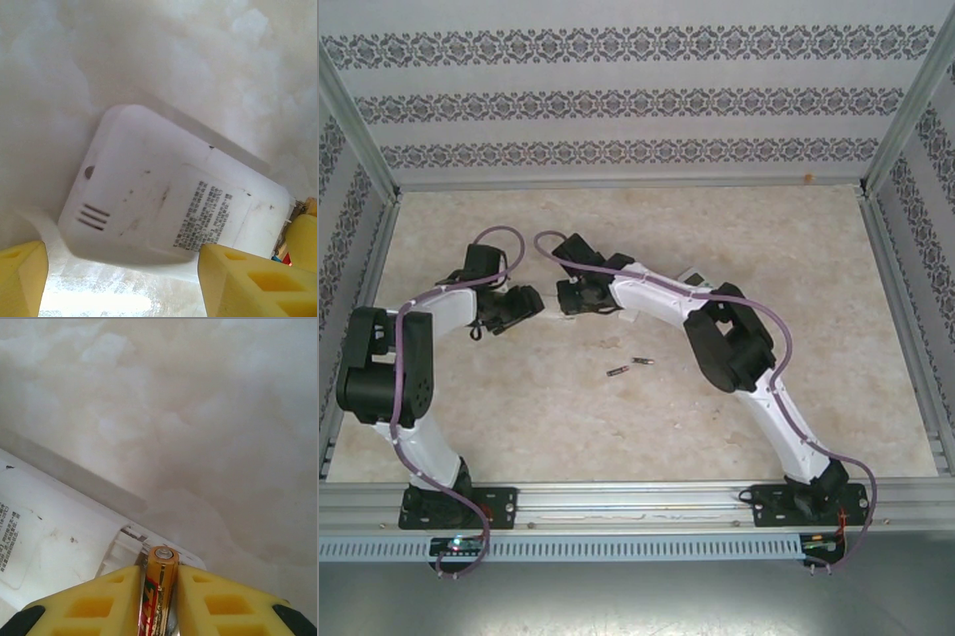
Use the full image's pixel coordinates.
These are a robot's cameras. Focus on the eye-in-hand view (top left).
The white remote control at (165, 191): left or right of the hand?
Right
Operator here: in the gripper camera, should I jog up or down to aim at the white remote control at (165, 191)?
Up
Depth of the white remote control at (165, 191) from the viewer? Give it in centimetres. Don't use digits.
Nine centimetres
